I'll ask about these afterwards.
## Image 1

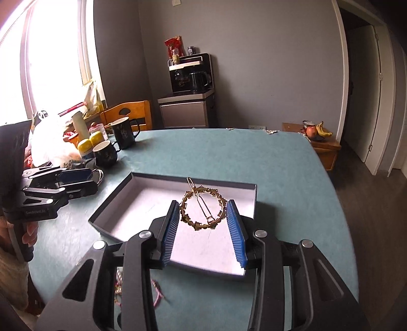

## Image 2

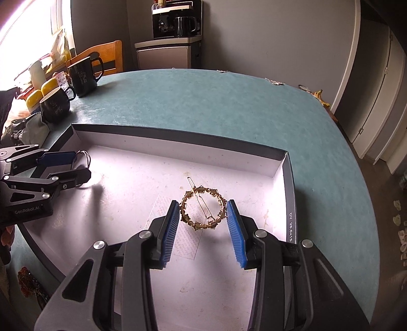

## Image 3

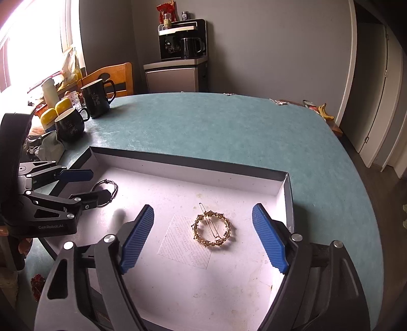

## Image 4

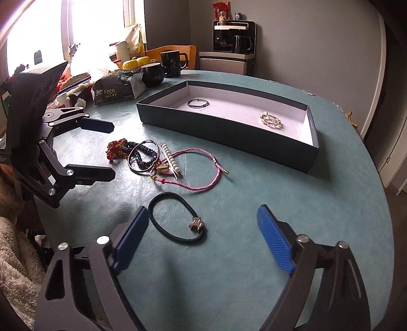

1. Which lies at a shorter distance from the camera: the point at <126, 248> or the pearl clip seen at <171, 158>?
The point at <126, 248>.
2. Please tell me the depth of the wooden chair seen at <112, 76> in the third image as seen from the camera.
About 607 mm.
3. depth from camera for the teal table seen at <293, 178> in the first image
About 327 mm.
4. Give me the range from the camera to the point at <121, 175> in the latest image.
About 181 mm.
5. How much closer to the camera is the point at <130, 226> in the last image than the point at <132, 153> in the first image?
466 mm.
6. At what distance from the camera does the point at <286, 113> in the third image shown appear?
About 359 mm.
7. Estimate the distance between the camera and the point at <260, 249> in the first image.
About 66 mm.
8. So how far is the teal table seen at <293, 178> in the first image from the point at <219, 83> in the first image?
About 1243 mm.
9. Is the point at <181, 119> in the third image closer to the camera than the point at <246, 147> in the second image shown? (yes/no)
No.
